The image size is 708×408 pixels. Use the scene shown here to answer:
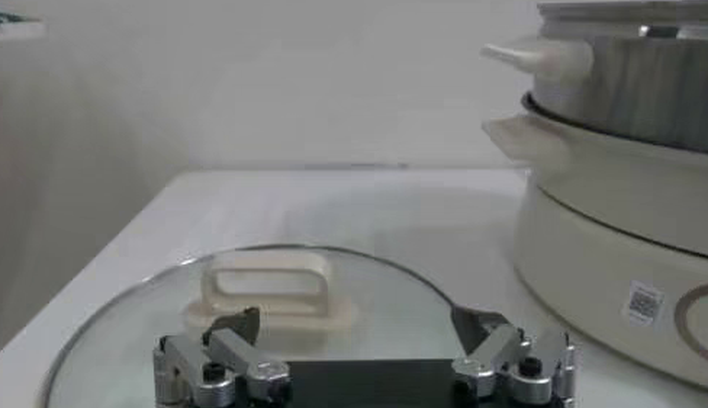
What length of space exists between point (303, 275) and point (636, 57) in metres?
0.237

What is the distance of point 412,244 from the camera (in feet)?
1.571

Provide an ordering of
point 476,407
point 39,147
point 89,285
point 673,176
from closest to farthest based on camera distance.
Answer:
1. point 476,407
2. point 673,176
3. point 89,285
4. point 39,147

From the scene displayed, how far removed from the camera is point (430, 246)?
476 millimetres

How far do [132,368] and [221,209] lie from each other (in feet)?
0.895

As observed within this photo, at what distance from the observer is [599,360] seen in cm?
32.4

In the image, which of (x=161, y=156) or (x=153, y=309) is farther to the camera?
(x=161, y=156)

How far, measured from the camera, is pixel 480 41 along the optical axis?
2.080 feet

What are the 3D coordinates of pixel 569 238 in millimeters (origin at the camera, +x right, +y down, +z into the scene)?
(146, 24, 330)

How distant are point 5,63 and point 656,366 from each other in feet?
2.659

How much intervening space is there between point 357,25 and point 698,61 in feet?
1.468

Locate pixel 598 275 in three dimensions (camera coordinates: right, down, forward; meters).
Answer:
(0.158, 0.046, 0.314)

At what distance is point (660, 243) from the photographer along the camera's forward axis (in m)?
0.282

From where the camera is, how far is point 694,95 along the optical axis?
0.817 ft

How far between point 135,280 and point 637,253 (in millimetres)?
384

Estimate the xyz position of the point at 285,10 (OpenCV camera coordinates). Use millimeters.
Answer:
(-91, -251, 617)

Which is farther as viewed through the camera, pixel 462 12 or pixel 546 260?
pixel 462 12

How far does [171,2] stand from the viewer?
0.611 meters

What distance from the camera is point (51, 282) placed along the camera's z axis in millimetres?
772

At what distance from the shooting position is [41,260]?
75.8 centimetres

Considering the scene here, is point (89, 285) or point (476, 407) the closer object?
point (476, 407)

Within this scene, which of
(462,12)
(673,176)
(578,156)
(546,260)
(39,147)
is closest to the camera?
(673,176)

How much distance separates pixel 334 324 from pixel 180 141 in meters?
0.475
